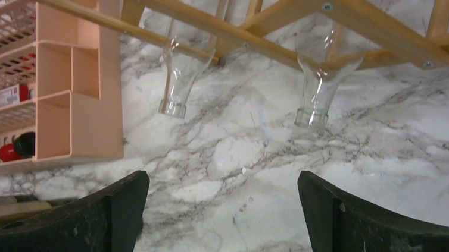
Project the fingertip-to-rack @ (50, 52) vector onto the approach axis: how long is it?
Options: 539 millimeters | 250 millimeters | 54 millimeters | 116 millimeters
250 millimeters
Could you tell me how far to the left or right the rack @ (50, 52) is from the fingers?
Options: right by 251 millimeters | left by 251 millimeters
left by 251 millimeters
